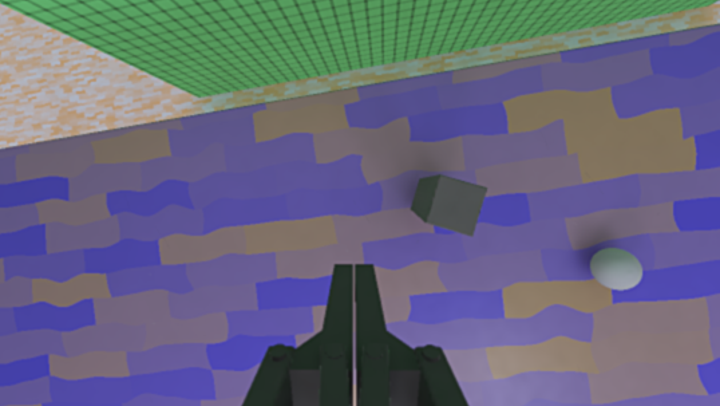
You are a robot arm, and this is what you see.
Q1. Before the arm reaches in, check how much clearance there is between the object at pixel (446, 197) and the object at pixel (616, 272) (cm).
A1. 15.1 centimetres

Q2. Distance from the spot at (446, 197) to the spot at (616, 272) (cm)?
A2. 21.2 centimetres

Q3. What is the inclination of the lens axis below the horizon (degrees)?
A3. 85 deg

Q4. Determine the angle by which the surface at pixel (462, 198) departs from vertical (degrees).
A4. 90 deg

